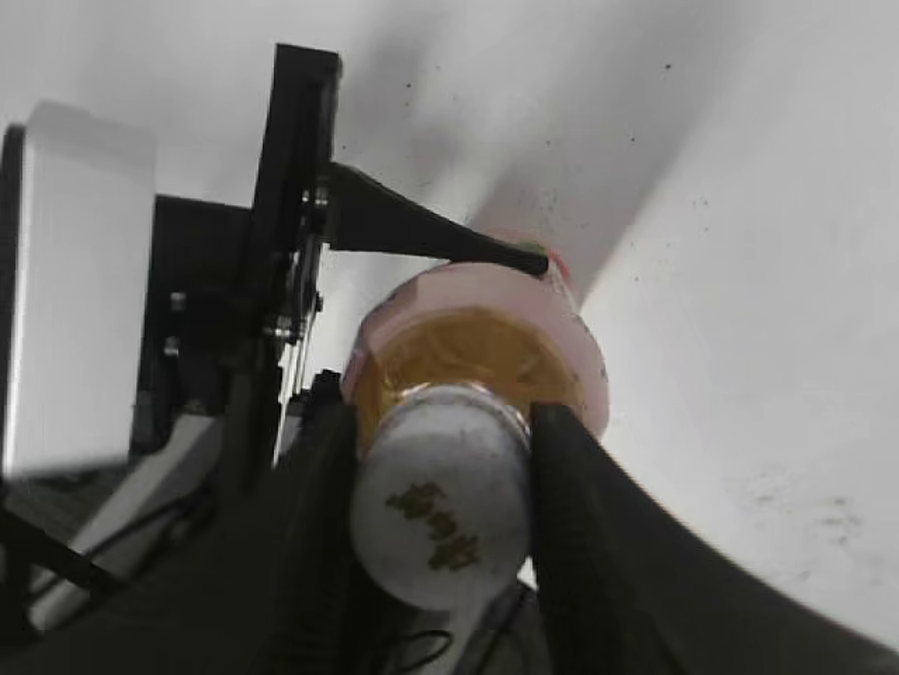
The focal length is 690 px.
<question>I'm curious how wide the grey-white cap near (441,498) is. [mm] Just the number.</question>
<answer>26</answer>
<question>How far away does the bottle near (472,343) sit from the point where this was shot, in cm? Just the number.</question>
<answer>14.3</answer>
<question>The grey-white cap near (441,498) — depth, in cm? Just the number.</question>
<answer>10.2</answer>
